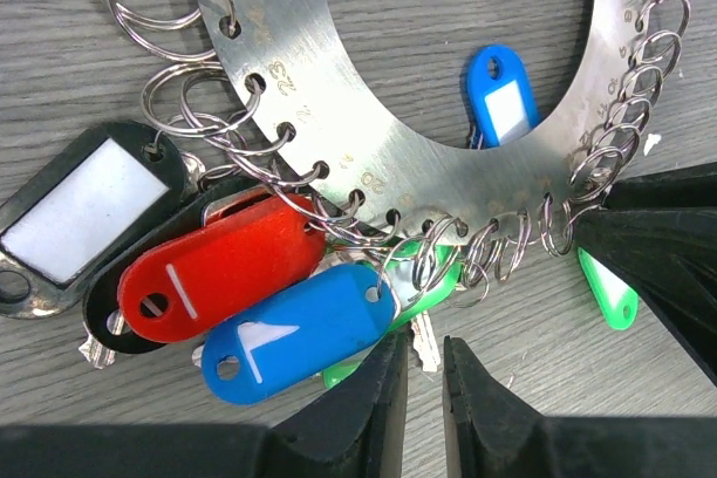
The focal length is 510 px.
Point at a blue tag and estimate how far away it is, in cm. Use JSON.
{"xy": [319, 321], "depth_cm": 12.2}
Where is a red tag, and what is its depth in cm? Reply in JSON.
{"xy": [212, 272], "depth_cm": 10.7}
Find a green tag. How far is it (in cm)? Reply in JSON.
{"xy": [615, 295], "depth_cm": 19.7}
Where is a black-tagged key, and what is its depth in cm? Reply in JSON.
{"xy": [104, 192], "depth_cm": 10.4}
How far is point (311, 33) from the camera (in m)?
0.112
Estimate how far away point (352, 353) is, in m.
0.126
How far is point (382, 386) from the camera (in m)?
0.100
